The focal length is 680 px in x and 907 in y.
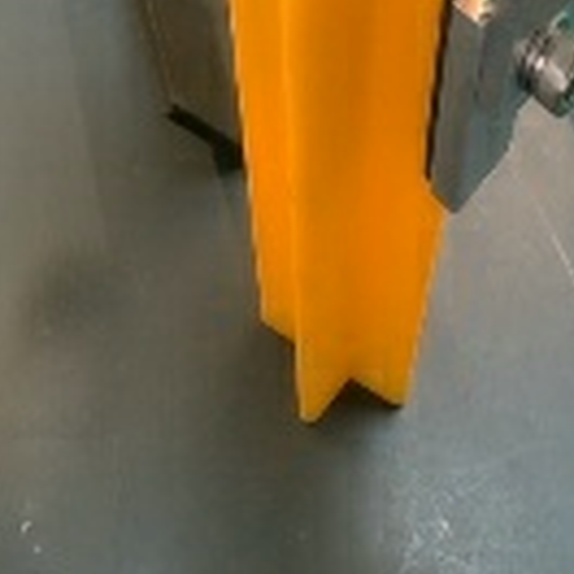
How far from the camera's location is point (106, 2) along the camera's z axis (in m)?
0.287

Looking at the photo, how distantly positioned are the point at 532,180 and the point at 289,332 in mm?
108

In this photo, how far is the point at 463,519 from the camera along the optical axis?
211mm

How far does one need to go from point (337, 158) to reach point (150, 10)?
11.4 cm

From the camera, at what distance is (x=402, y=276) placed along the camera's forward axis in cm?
18.4

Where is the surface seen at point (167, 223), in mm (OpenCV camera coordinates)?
(-43, -17, 248)

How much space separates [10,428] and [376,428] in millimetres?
114

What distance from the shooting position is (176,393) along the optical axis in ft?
0.739

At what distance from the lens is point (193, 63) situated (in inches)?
9.67

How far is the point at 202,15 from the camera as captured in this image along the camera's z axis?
270 mm

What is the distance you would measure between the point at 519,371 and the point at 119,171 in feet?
0.504

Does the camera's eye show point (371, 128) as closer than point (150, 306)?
Yes

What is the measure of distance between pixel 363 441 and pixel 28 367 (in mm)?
109

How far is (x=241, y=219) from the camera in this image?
0.249 metres

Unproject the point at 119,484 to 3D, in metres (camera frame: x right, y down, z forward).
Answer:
(-0.050, 0.044, 0.215)

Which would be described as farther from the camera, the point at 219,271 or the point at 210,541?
the point at 219,271

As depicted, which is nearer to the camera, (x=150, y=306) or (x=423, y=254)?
(x=423, y=254)

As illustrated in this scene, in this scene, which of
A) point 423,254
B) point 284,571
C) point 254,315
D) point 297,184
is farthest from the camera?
point 254,315

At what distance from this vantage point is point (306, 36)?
12.5 centimetres

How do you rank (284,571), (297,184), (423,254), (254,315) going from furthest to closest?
(254,315) → (284,571) → (423,254) → (297,184)

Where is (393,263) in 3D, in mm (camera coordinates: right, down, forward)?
(29, -5, 182)

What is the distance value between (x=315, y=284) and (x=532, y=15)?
86mm

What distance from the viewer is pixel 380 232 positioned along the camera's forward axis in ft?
0.578
